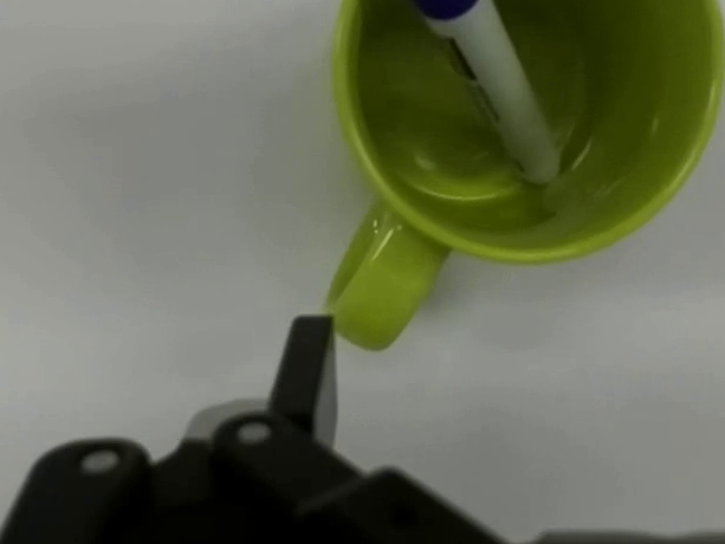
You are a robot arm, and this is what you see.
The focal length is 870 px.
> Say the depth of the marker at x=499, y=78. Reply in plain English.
The marker at x=499, y=78 sits about 8.3 inches away.
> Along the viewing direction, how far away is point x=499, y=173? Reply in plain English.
Maybe 10.7 inches.
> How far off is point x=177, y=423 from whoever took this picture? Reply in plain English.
11.1 inches or so.
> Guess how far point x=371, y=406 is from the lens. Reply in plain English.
The camera is 11.1 inches from point x=371, y=406.
